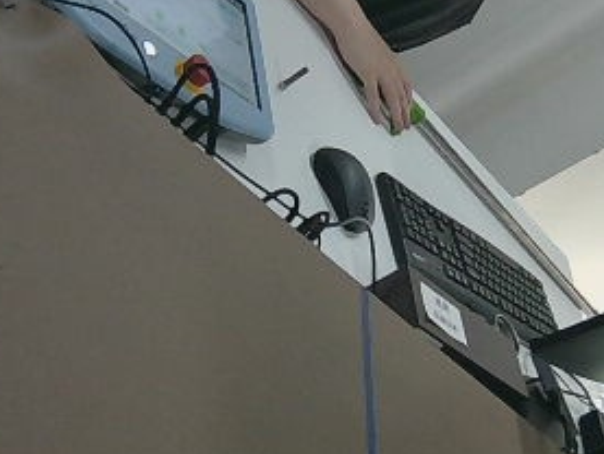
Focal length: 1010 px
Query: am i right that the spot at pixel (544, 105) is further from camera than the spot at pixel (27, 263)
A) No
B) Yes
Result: B) Yes
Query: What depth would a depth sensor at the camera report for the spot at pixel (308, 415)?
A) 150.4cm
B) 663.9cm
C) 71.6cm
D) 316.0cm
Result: C) 71.6cm
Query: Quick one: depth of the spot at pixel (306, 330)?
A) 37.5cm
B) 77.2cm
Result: B) 77.2cm
